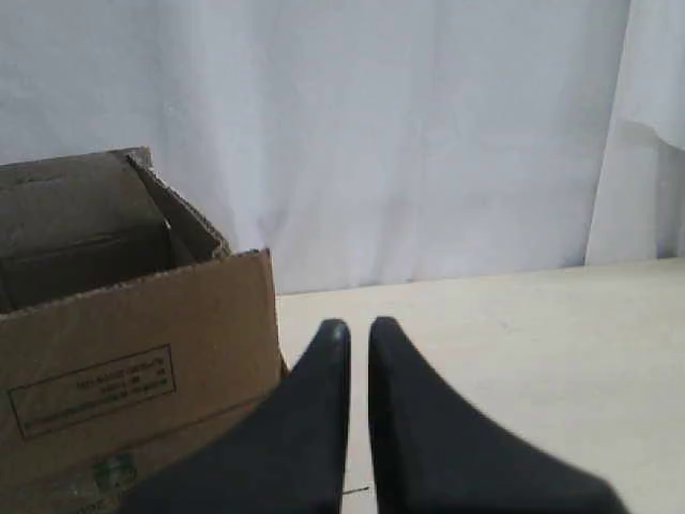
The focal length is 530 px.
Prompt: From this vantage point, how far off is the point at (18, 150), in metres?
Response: 0.626 m

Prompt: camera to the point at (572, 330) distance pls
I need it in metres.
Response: 0.587 m

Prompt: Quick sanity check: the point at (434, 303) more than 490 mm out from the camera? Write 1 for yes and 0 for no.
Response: 1

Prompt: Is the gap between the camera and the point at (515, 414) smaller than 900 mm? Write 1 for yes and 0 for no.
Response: 1

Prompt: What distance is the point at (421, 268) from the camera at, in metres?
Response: 0.722 m

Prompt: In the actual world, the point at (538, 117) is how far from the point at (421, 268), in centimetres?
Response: 24.3 cm

